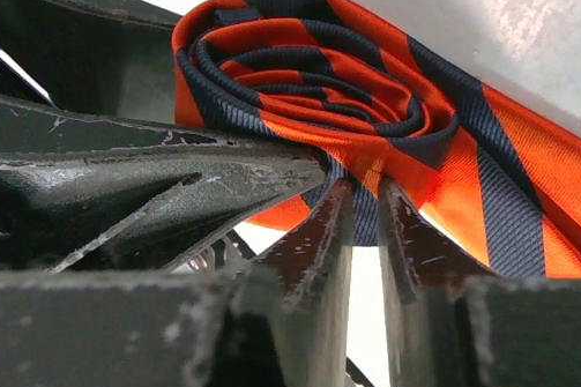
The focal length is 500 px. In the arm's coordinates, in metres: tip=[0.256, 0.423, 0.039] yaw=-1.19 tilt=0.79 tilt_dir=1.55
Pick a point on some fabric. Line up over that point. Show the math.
Fabric: pixel (298, 69)
Where the gripper would land: (423, 144)
Error right in the image ≈ -0.026 m
Error up in the image ≈ 0.030 m
Image right, in the arm's axes = (cos(yaw), sin(yaw)) = (cos(-1.19), sin(-1.19)) = (0.372, -0.928)
Image up, in the arm's axes = (-sin(yaw), cos(yaw)) = (0.928, 0.372)
Move = error right · image right + error up · image up = -0.026 · (0.372, -0.928) + 0.030 · (0.928, 0.372) = (0.018, 0.035) m
New position = tip + move = (0.256, 0.423) + (0.018, 0.035) = (0.274, 0.458) m
Distance to move = √(0.018² + 0.035²) = 0.039 m
Lined up already (within 0.02 m)? 0.039 ≥ 0.02, so no
